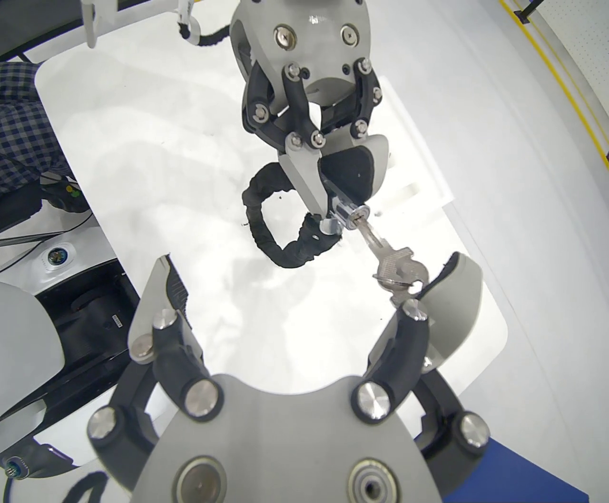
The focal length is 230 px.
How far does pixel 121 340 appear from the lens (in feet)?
2.132

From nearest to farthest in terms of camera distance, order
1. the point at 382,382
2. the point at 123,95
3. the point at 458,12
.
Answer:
the point at 382,382
the point at 123,95
the point at 458,12

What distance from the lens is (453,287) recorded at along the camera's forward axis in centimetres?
7.8

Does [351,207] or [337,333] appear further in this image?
[337,333]

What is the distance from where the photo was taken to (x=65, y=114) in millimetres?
373

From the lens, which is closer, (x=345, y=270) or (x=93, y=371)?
(x=345, y=270)

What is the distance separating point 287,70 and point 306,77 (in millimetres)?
14

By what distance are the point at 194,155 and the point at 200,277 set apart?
0.222m

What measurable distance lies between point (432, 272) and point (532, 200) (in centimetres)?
156.0

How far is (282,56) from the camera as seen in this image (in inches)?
4.17

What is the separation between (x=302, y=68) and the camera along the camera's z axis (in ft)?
0.368

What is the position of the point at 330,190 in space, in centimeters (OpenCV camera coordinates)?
(2.2, -3.3, 14.3)

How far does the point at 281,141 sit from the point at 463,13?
2442 mm

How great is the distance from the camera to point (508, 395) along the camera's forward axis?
1129mm

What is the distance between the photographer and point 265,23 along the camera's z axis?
0.098 metres

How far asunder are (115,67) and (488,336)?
0.951 m

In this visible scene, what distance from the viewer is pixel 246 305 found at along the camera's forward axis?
395 millimetres

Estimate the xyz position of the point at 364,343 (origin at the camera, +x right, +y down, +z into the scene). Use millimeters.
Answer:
(130, 193, 424)

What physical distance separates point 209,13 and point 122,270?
707 mm

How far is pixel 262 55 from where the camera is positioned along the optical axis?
0.339 ft

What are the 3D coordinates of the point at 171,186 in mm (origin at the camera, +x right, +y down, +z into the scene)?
(-219, -98, 396)

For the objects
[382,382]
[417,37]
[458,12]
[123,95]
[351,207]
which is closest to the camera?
[382,382]

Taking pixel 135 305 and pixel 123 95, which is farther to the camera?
pixel 135 305
